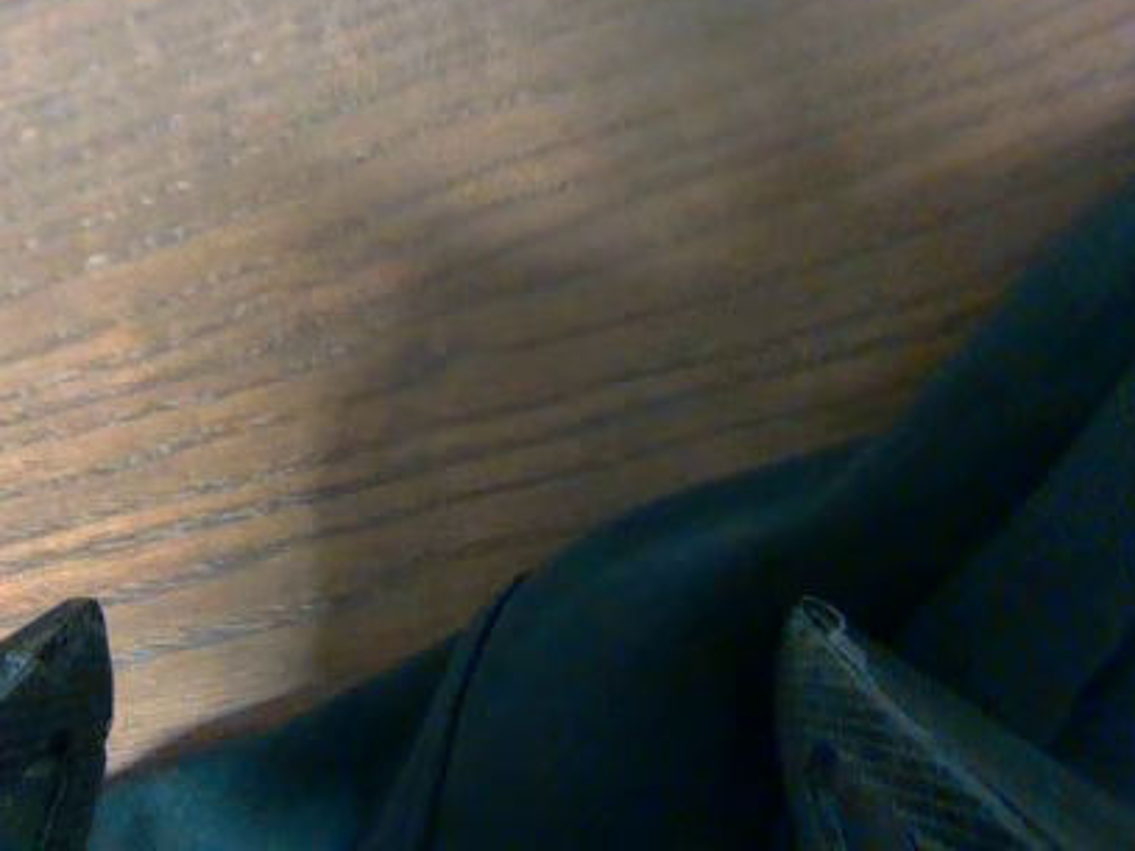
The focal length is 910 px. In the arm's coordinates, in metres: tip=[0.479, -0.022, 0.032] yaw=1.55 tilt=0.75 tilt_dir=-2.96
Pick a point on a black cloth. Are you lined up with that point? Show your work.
Black cloth: pixel (1075, 539)
Going straight down, the gripper lands at: (481, 666)
Offset right in the image ≈ 0.077 m
Offset up in the image ≈ 0.016 m
Image right, in the arm's axes = (cos(yaw), sin(yaw)) = (cos(1.55), sin(1.55)) = (0.021, 1.000)
Image up, in the arm's axes = (-sin(yaw), cos(yaw)) = (-1.000, 0.021)
Move = offset right * image right + offset up * image up = 0.077 * (0.021, 1.000) + 0.016 * (-1.000, 0.021) = (-0.014, 0.077) m
New position = tip + move = (0.479, -0.022) + (-0.014, 0.077) = (0.465, 0.055) m
Length of the move = sqrt((-0.014)^2 + 0.077^2) = 0.078 m
Lined up (within 0.02 m)? 0.078 >= 0.02, so no
